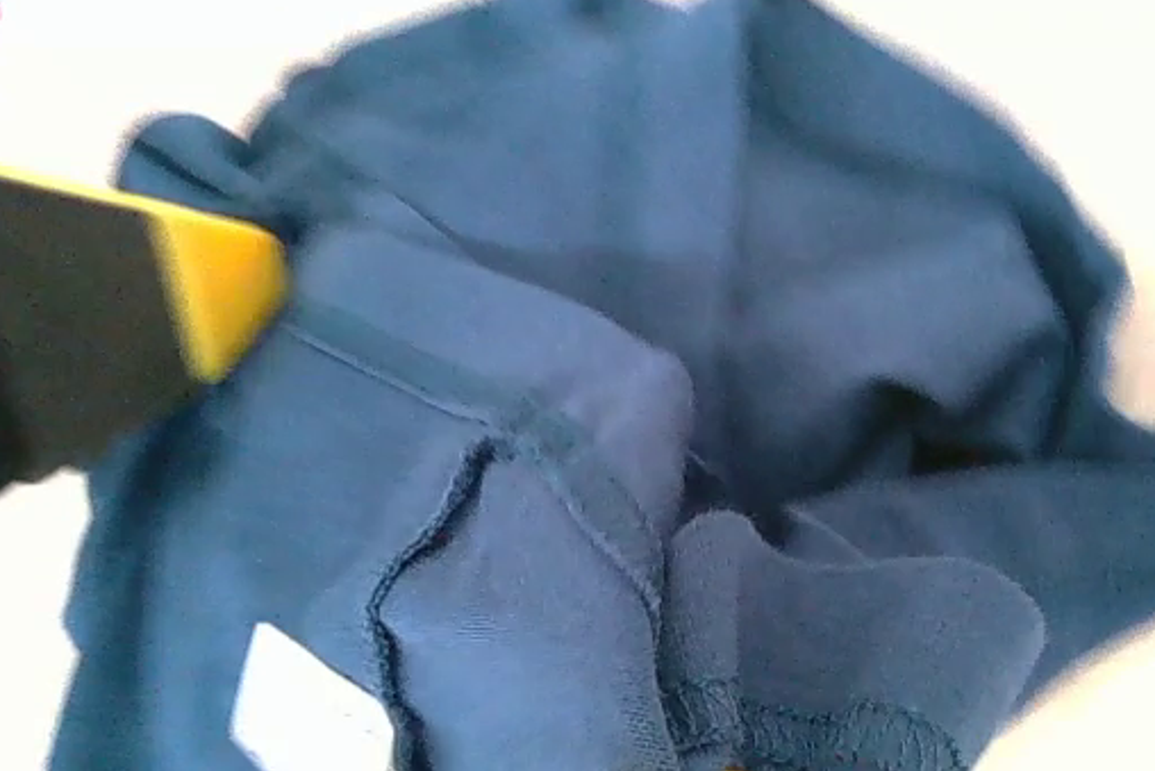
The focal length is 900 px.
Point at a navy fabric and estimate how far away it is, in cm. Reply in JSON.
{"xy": [671, 440], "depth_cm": 14.5}
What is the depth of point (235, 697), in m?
0.185
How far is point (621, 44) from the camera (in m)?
0.202
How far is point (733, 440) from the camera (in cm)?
17.0
